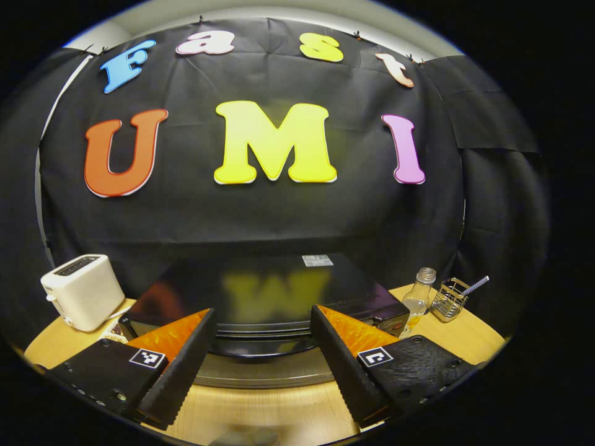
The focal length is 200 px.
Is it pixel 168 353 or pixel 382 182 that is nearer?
pixel 168 353

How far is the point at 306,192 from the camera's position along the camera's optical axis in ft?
1.704

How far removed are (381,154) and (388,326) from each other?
0.569 m

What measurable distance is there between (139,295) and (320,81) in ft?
3.165

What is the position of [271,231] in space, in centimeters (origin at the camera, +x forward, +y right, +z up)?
(50.4, -6.7, -2.4)

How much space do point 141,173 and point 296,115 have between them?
472 millimetres

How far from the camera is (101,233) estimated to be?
0.359 m

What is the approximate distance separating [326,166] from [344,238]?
23.4cm

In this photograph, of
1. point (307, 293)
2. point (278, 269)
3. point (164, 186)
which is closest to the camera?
point (307, 293)

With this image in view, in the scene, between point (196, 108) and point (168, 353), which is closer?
point (168, 353)

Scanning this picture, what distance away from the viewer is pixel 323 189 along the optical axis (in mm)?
530

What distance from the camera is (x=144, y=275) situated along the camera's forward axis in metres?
0.413

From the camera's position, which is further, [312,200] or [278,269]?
[312,200]

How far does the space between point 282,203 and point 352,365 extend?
1.524 ft

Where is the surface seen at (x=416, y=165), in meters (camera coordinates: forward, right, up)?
(0.594, 0.439, 0.234)

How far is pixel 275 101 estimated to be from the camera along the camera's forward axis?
47.5 centimetres

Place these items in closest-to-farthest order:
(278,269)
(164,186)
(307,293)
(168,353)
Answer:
(168,353) < (307,293) < (278,269) < (164,186)

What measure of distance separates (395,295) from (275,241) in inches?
15.82

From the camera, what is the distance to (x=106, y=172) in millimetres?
349

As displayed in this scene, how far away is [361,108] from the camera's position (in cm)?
53.8

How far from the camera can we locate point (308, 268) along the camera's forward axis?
0.289m

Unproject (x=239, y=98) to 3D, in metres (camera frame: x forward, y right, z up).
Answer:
(0.449, -0.149, 0.415)

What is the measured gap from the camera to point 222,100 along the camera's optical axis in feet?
1.438
